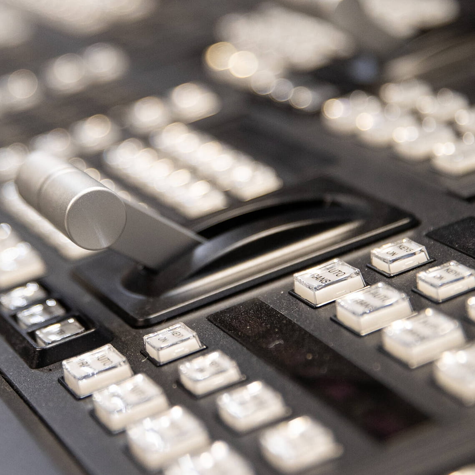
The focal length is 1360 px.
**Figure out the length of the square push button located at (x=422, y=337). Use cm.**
1.9 cm

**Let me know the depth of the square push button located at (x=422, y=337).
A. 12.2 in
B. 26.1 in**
A

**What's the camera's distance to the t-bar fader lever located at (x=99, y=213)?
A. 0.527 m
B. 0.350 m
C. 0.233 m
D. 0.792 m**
B

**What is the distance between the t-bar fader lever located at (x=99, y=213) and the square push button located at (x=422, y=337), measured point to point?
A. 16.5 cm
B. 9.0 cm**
B

